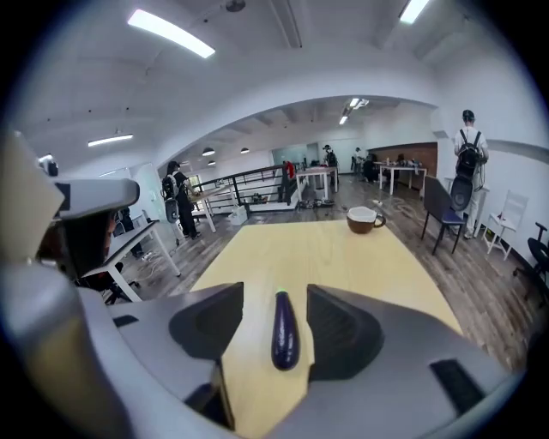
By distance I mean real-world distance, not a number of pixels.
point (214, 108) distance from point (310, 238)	3.69 meters
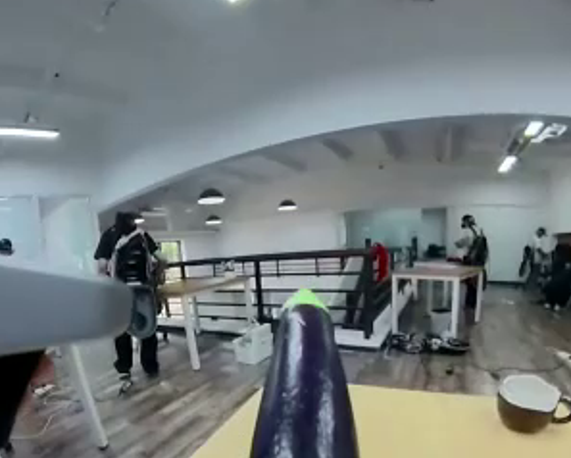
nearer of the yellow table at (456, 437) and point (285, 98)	the yellow table at (456, 437)
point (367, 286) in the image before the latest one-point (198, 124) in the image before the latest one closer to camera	point (367, 286) in the image before the latest one
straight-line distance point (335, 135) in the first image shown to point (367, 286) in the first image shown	6.18 meters
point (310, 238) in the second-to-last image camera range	0.42 meters
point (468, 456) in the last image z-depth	0.26 meters
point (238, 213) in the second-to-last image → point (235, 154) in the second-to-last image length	3.78 meters
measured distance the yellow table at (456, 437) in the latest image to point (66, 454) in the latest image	2.06 meters
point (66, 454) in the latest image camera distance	1.16 meters
